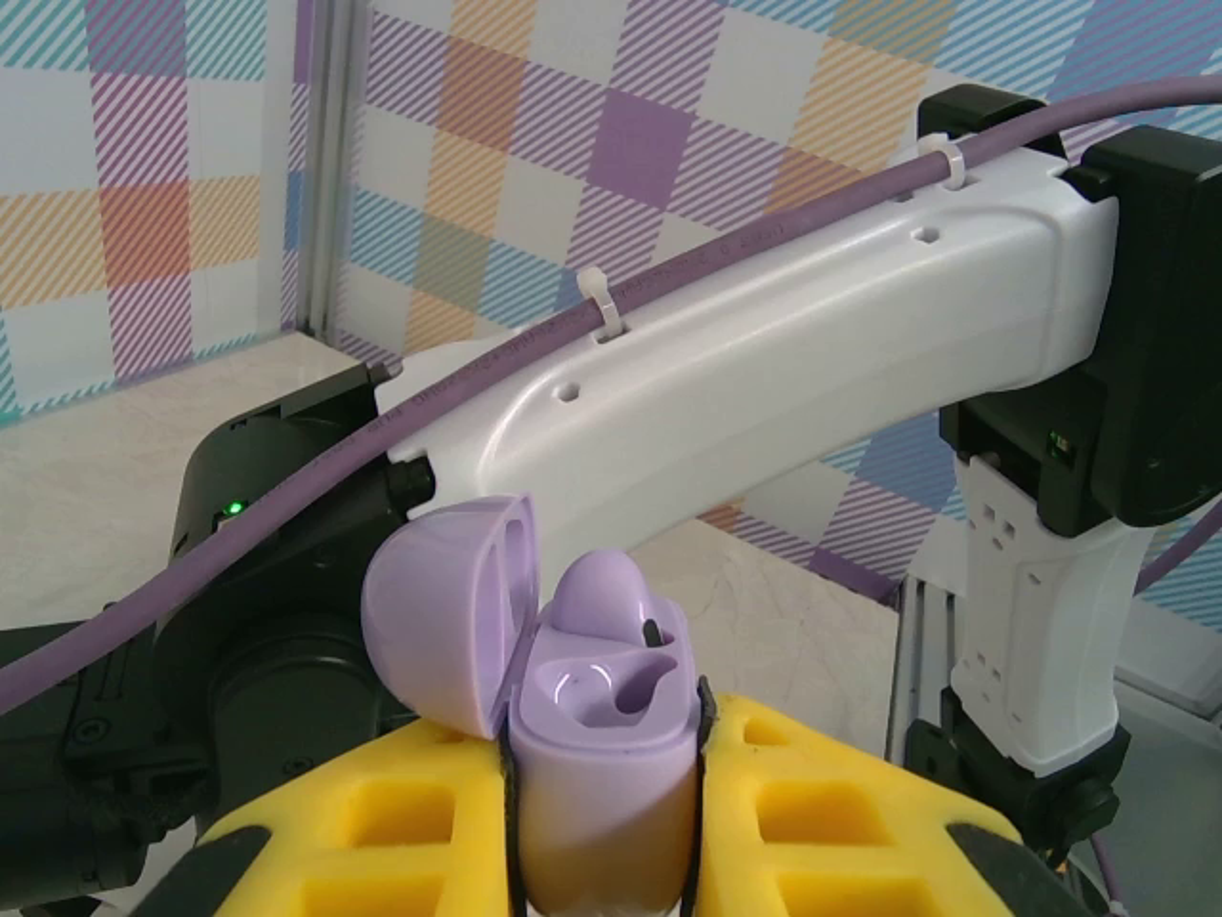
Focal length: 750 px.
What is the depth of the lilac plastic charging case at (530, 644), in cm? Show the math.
True size: about 4.3 cm
Edges: (441, 511), (684, 872)
Size in pixels = sqrt((684 - 441)^2 + (872 - 511)^2) = 435 px
Distance = focal length * true size / size in pixels = 750 * 4.3 / 435 = 7.4 cm
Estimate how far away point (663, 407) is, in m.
0.168
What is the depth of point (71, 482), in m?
0.554
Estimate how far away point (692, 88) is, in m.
0.668
